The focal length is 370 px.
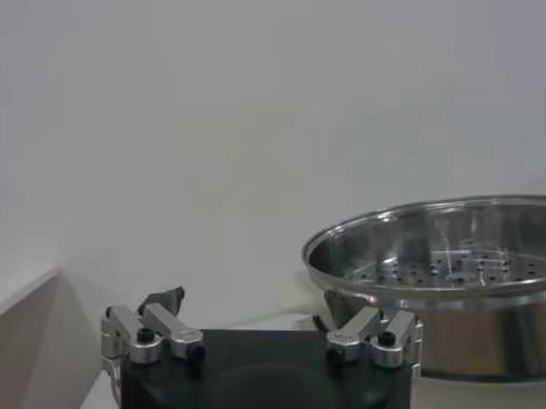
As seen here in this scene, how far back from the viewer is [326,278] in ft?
1.178

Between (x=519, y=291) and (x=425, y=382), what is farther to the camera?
(x=425, y=382)

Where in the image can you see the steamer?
(463, 283)

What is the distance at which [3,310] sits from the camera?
0.513 m

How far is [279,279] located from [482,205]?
15.35 inches

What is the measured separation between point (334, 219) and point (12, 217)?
63.9cm

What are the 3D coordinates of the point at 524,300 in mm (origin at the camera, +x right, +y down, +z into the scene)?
(168, 65, 260)

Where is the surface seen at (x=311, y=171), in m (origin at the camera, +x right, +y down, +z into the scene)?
(0.075, -0.064, 0.735)

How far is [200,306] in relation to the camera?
0.736 meters

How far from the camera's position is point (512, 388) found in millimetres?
273

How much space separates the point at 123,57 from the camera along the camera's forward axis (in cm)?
66.8

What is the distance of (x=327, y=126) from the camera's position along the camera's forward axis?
2.395ft

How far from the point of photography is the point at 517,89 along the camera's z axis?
0.768m

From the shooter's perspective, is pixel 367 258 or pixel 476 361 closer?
pixel 476 361

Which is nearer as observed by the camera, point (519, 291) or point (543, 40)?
point (519, 291)

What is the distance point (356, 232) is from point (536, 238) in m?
0.210

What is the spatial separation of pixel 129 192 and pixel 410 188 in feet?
1.838

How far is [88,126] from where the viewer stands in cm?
67.4
